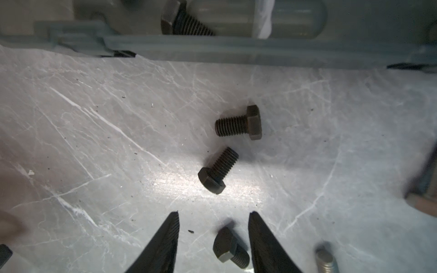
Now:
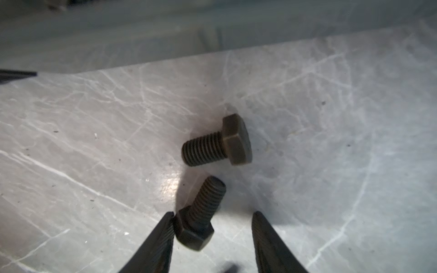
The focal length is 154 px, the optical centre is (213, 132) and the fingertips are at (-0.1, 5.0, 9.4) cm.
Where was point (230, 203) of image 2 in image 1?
[238, 171]
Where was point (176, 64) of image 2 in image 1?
[220, 67]
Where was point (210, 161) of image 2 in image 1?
[234, 134]
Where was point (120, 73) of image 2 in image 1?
[181, 65]
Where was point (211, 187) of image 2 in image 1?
[230, 153]
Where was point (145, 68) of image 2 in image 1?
[199, 65]
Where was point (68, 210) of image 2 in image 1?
[114, 158]
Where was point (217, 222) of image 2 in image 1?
[227, 183]
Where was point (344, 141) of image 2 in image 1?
[322, 138]
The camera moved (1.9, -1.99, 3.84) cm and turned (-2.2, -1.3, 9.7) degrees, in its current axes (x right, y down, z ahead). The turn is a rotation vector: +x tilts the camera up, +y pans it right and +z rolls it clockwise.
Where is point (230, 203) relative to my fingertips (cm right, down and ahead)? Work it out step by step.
In image 1: (238, 171)
Lens distortion: small
Corrected for the turn = (238, 171) rotated by (2.2, 1.3, -9.7) degrees = (247, 160)
Disparity in y = 160 - 203 = -43 px
Pixels from centre = 160 - 132 = 28 px
Depth = (focal length * move down - pixels from centre * move ahead) / disparity = (154 * (-1.99) - 28 * 3.84) / (-43) = (-306.46 - 107.52) / (-43) = -413.98 / (-43) = 9.6 cm
Right of the camera ~ 1.1 cm
Down from the camera ~ 4.2 cm
Offset = (right, down, depth) - fingertips = (1.1, 4.2, 9.6) - (-0.1, 5.0, 9.4) = (1.2, -0.8, 0.2) cm
Between the fingers? maybe
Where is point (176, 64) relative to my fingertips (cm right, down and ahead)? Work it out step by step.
In image 1: (220, 67)
Lens distortion: small
Corrected for the turn = (220, 67) rotated by (2.2, 1.3, -9.7) degrees = (212, 59)
Disparity in x = 212 - 176 = 36 px
Pixels from centre = 212 - 213 = -1 px
Depth = (focal length * move right - pixels from centre * move ahead) / disparity = (154 * 1.9 - (-1) * 3.84) / 36 = (292.6 - (-3.84)) / 36 = 296.44 / 36 = 8.2 cm
Right of the camera ~ -2.0 cm
Down from the camera ~ -3.4 cm
Offset = (right, down, depth) - fingertips = (-2.0, -3.4, 8.2) - (-0.1, 5.0, 9.4) = (-1.9, -8.4, -1.2) cm
Between the fingers? no
